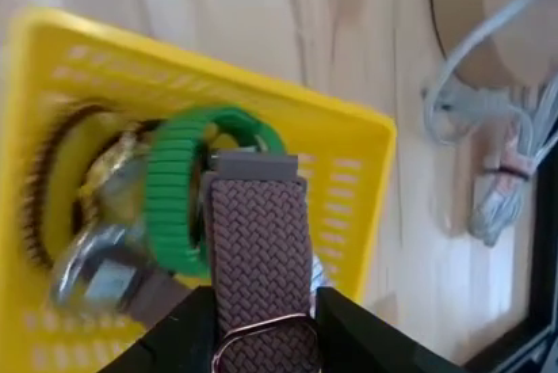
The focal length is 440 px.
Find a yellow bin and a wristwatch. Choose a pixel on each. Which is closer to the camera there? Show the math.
Yellow bin: at (79, 60), depth ~ 13.0 cm
Wristwatch: at (253, 187), depth ~ 10.0 cm
Depths: 10.0 < 13.0
Answer: wristwatch
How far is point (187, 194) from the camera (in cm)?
14.6
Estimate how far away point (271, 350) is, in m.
0.094
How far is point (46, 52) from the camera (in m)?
0.123
